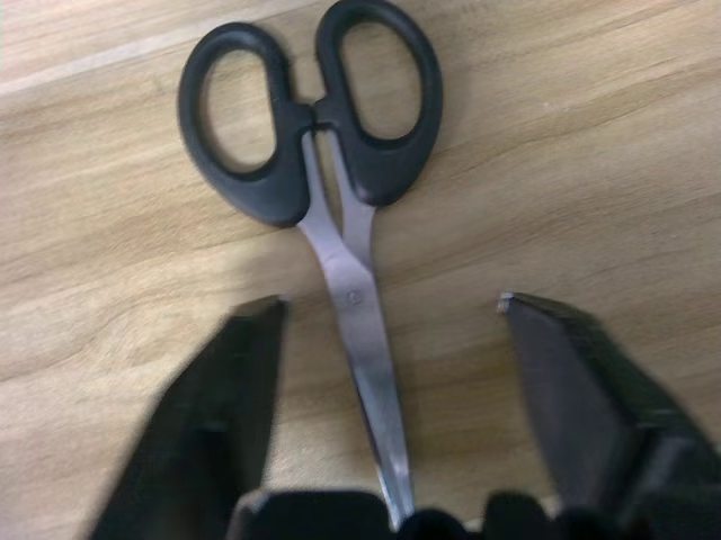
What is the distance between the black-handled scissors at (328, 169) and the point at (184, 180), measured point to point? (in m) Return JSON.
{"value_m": 0.040}

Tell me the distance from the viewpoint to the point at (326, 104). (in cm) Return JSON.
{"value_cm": 11.5}

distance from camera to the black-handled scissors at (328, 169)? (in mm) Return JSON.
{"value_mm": 117}

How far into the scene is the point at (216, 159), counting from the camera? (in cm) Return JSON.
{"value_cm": 11.6}

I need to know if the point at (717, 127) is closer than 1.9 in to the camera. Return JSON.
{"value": false}

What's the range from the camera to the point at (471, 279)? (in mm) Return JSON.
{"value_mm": 113}

